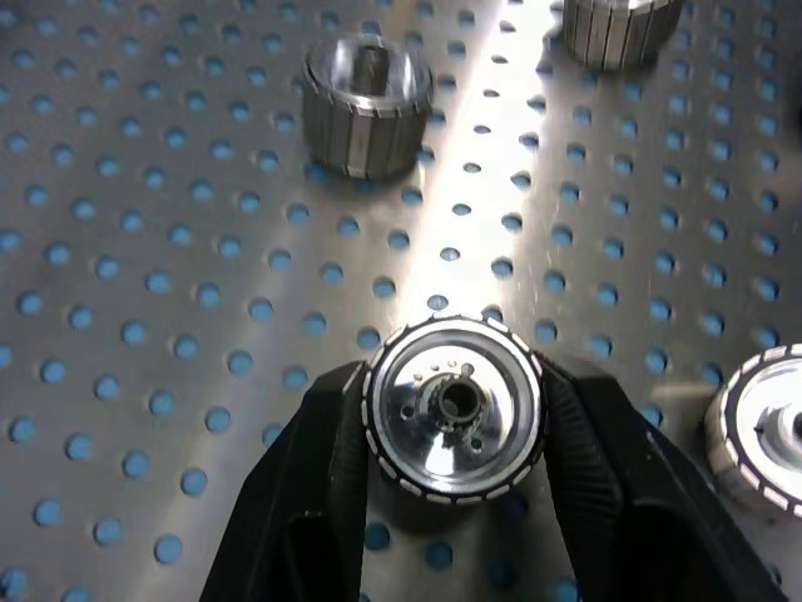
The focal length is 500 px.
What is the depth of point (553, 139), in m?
0.157
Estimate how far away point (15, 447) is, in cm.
11.0
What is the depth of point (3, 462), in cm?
10.8
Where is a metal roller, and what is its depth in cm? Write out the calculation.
Position in the image: (369, 87)
Edges: (367, 35), (367, 178)
Apparent span = 178 - 35 = 143 px
Physical span ≈ 4.2 cm
Depth = focal length × physical span / apparent span = 500 × 4.2 / 143 = 14.7 cm
